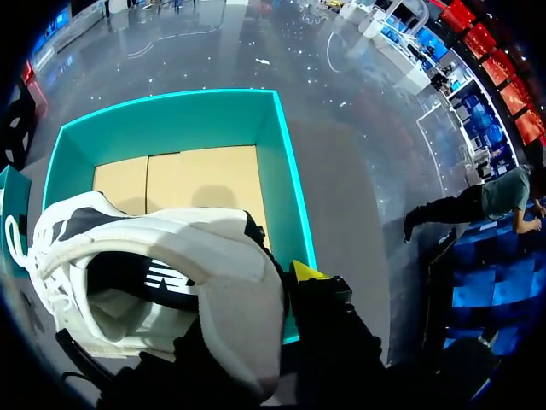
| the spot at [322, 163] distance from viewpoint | 0.382 m. |
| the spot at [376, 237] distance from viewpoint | 0.372 m. |
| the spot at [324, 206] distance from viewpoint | 0.354 m. |
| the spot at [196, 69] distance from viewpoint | 0.373 m. |
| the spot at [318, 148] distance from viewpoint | 0.392 m. |
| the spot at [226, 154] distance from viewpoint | 0.316 m. |
